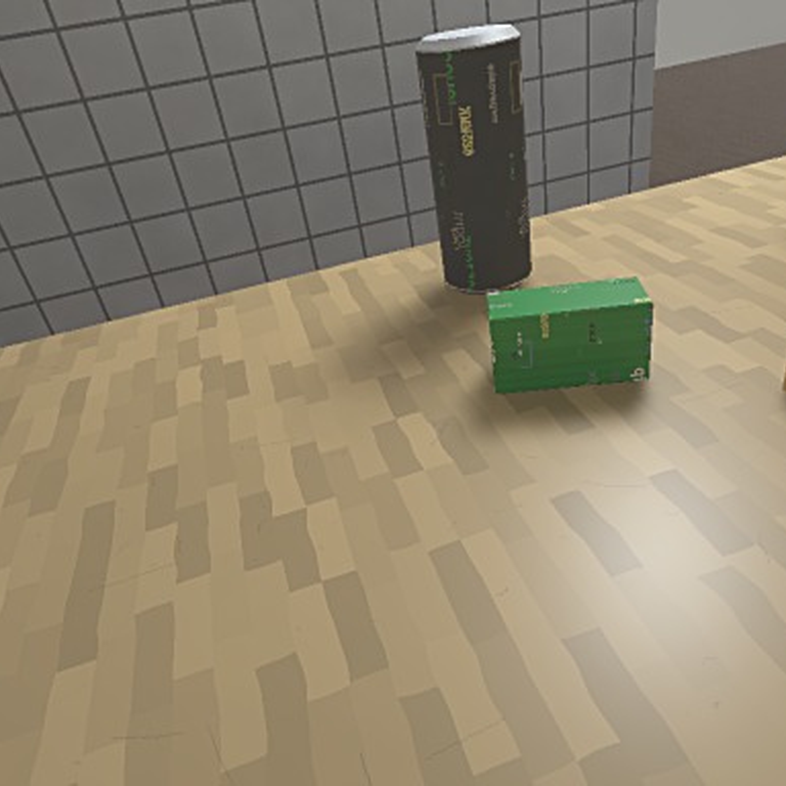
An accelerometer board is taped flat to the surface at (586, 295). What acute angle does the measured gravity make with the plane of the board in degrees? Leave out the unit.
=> 90
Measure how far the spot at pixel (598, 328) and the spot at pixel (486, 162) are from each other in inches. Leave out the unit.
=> 4.7
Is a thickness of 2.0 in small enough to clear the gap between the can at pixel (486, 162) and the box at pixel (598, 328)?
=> Yes
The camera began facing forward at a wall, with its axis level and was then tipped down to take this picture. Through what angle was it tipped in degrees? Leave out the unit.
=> 32
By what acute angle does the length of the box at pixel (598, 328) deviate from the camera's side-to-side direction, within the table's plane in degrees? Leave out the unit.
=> 4
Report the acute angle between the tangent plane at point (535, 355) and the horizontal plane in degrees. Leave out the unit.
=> 90
